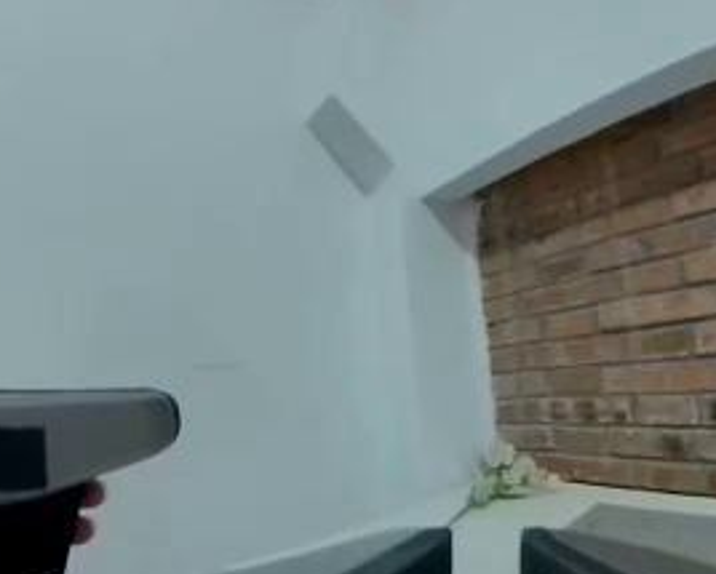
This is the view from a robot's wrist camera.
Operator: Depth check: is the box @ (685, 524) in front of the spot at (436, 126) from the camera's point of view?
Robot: yes
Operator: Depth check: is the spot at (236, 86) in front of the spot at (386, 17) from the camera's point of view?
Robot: yes
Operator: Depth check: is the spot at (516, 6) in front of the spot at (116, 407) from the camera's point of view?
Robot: no
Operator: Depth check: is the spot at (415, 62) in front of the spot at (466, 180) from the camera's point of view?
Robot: no
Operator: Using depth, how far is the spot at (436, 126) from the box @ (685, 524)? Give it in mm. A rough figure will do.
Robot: about 878 mm
